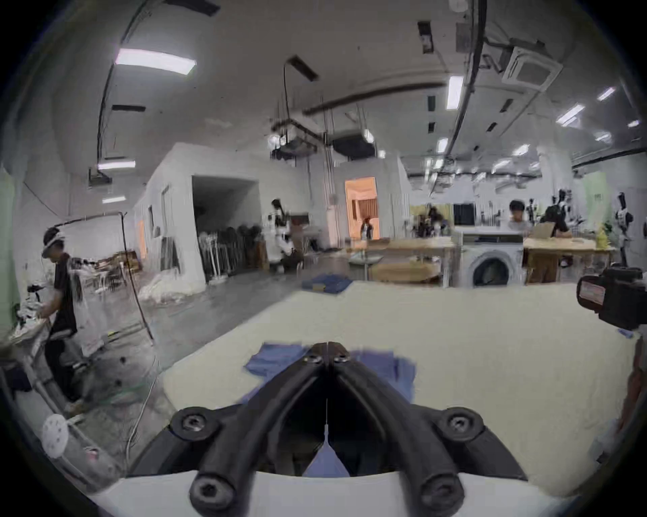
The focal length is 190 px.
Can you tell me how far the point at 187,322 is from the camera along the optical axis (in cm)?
200.0

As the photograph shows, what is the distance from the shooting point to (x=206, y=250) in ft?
11.57

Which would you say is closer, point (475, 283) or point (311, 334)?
point (311, 334)

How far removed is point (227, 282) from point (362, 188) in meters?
5.07

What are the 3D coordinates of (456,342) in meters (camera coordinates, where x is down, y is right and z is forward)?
(0.274, 0.436, 0.494)

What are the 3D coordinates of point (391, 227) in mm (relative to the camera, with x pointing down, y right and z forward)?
(-1062, 2246, 6040)

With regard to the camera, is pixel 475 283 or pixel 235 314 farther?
pixel 235 314

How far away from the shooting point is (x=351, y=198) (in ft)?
21.03

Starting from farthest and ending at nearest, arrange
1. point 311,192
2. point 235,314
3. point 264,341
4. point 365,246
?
1. point 311,192
2. point 235,314
3. point 365,246
4. point 264,341

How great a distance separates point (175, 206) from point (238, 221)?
2.26m

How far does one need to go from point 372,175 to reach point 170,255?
6153mm

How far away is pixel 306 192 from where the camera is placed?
6.27 metres

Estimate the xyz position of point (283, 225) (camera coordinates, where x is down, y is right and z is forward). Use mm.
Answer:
(-691, -821, 3831)

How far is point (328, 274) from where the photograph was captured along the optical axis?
1.28m

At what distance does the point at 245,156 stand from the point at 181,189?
6.366 feet

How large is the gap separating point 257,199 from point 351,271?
3.14 meters

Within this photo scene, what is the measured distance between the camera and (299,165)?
6132 mm

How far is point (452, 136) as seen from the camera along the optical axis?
4.47m

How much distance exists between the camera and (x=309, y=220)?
6.36 meters

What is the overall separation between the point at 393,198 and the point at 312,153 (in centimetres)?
304.7

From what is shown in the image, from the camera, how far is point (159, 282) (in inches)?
98.49

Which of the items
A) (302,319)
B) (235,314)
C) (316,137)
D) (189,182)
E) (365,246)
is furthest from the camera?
(316,137)

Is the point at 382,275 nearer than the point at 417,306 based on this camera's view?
No
